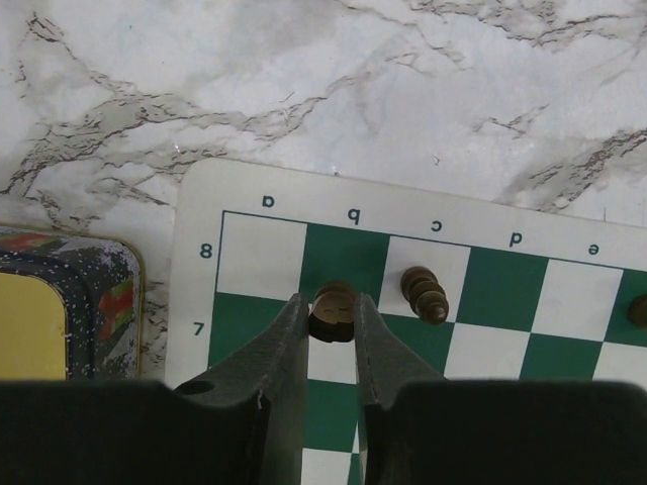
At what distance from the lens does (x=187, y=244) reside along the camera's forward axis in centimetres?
19.7

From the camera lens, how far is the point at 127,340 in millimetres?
192

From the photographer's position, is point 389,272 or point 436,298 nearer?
point 436,298

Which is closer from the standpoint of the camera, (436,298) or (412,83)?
(436,298)

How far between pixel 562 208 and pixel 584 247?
0.069 feet

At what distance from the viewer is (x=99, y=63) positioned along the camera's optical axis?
186mm

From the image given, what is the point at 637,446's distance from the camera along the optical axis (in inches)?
1.16

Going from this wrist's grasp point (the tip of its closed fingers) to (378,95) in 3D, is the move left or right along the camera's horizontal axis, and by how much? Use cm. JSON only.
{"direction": "right", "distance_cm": 2.0}

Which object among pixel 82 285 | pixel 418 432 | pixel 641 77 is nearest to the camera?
pixel 418 432

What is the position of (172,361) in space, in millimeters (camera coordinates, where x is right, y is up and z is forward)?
(-70, -55, 207)

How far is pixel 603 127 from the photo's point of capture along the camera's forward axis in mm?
184

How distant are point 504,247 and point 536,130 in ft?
0.173

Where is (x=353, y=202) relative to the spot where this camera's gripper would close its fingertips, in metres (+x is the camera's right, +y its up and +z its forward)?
(0.010, 0.038, 0.043)

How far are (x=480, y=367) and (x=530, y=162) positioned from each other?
98mm

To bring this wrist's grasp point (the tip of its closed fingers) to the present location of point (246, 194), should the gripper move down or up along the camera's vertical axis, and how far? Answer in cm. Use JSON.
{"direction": "up", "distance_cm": 4.1}

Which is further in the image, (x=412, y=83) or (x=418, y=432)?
(x=412, y=83)

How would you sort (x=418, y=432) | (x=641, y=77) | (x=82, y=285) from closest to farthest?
(x=418, y=432) < (x=82, y=285) < (x=641, y=77)

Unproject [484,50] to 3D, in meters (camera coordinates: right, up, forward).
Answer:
(0.068, 0.081, 0.180)

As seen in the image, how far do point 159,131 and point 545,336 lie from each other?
0.649 feet

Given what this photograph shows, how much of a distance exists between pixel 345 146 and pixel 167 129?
0.247 feet

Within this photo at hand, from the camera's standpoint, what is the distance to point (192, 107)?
7.39 inches

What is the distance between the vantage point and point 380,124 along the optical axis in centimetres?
18.7

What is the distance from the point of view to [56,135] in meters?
0.192

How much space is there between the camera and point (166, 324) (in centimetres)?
20.6

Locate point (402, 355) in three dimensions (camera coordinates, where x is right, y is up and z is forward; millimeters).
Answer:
(17, -24, 90)

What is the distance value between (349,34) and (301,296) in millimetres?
112

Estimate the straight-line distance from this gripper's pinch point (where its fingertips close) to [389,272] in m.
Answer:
0.055
